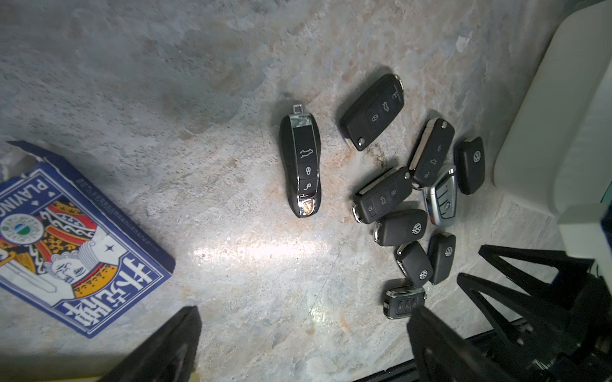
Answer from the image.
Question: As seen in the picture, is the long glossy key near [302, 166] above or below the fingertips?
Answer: Above.

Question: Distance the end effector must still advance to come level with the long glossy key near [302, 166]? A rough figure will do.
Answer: 88 mm.

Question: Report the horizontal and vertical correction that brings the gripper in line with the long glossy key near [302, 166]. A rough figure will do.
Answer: Left 0 mm; up 33 mm.

